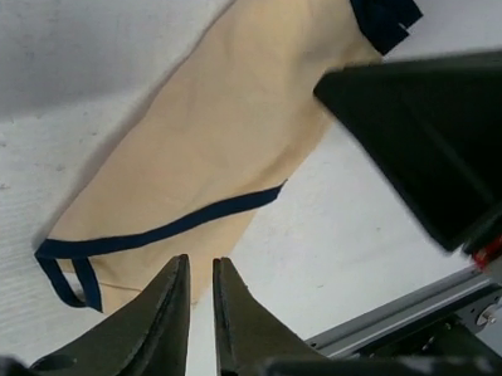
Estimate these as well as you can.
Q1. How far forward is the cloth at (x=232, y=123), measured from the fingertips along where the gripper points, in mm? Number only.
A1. 95

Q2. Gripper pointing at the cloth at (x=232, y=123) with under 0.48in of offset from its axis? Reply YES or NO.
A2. NO

